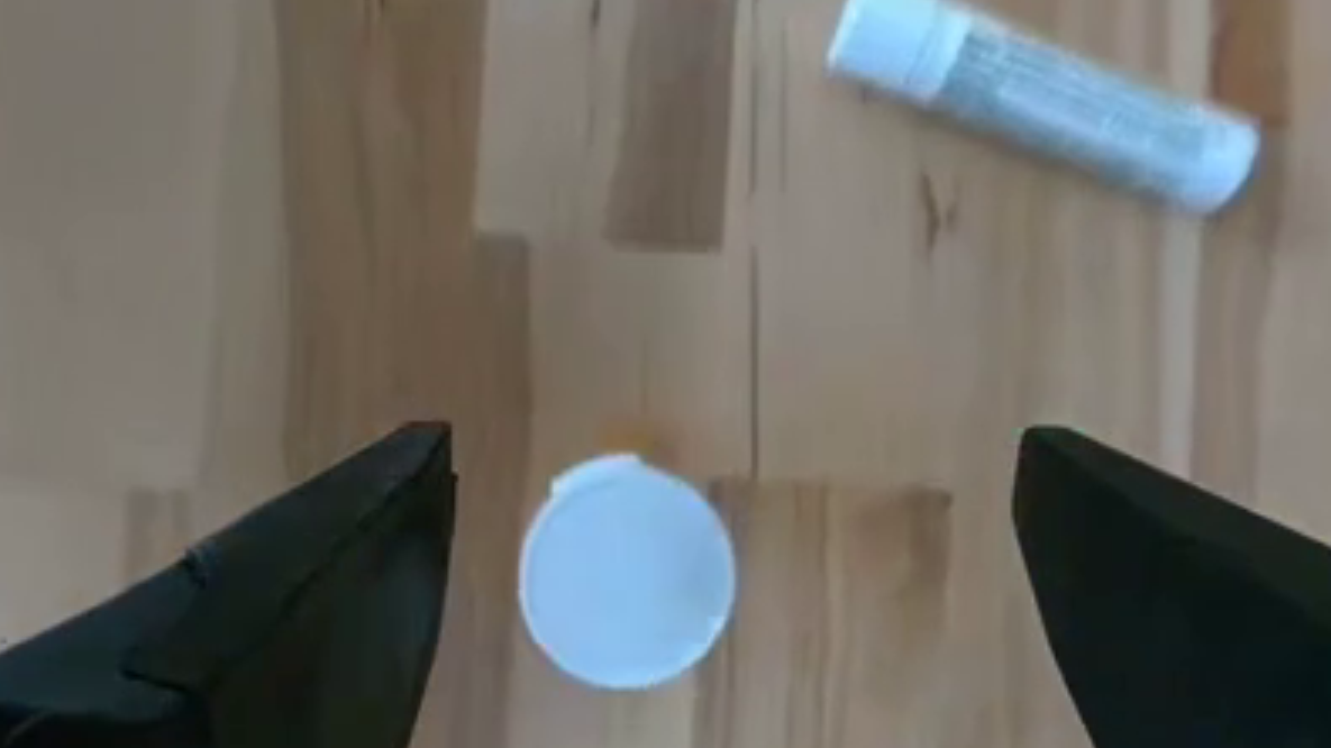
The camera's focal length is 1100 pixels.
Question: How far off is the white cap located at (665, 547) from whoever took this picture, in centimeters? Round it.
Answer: about 13 centimeters

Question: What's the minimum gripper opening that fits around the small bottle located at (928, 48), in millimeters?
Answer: about 17 millimeters

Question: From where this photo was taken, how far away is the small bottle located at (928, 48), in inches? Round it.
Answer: about 7 inches

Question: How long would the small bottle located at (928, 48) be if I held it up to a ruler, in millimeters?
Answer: about 74 millimeters

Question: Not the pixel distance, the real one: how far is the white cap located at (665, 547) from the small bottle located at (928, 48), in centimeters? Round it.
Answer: about 10 centimeters

